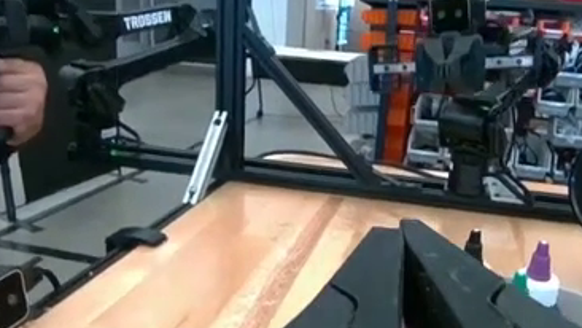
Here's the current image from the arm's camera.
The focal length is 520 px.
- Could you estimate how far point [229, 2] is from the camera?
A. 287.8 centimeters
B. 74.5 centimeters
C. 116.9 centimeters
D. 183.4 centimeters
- B
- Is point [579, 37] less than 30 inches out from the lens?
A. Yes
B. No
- B
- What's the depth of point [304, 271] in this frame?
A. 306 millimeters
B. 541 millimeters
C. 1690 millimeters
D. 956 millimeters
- B
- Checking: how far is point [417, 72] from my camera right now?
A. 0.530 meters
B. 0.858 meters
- A
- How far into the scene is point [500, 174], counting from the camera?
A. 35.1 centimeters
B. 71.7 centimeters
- B
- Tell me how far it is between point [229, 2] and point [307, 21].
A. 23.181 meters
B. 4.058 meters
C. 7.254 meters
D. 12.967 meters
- B
